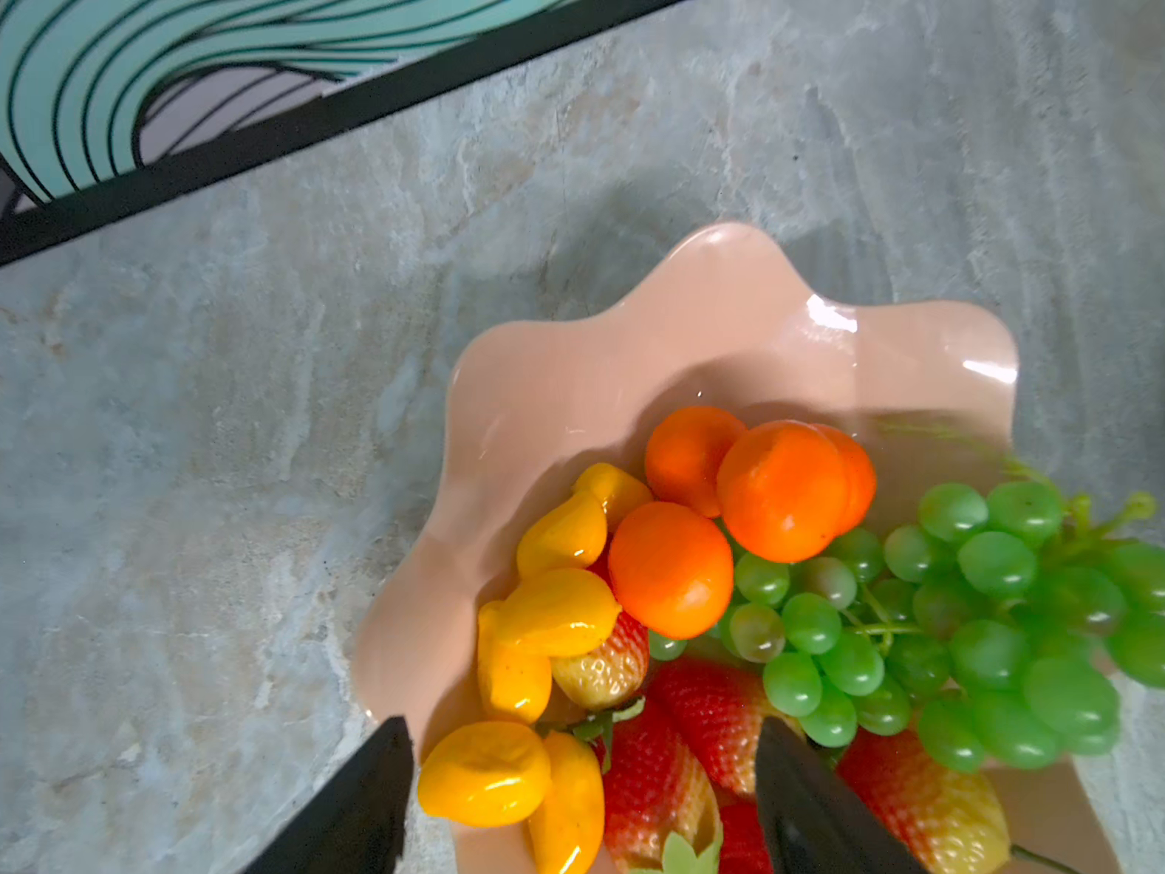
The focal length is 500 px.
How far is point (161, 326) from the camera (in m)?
0.229
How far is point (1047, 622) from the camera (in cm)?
14.3
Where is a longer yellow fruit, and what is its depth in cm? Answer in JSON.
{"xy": [483, 786], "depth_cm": 14.6}
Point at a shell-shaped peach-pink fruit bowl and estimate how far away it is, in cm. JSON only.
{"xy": [724, 334], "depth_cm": 19.4}
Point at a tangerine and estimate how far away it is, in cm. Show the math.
Location: (670, 552)
Endpoints: (614, 535), (727, 603)
Apparent span = √((727 - 614)² + (603 - 535)²) = 132 px
Real span ≈ 4.3 cm
Depth = focal length × real span / apparent span = 500 × 4.3 / 132 = 16.3 cm
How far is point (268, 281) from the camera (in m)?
0.234
